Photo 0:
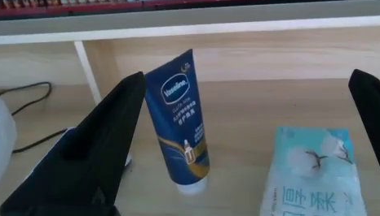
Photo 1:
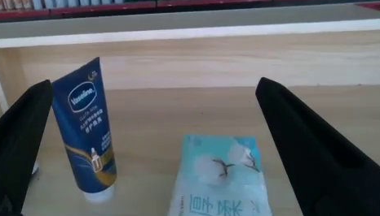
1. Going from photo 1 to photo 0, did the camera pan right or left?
left
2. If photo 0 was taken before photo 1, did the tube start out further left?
no
